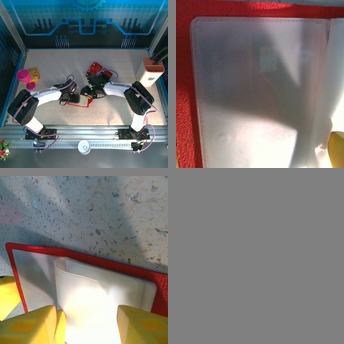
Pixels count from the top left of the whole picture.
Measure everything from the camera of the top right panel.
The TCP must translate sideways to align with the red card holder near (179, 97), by 3 centimetres left.
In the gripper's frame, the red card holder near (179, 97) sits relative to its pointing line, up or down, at 4 centimetres up.
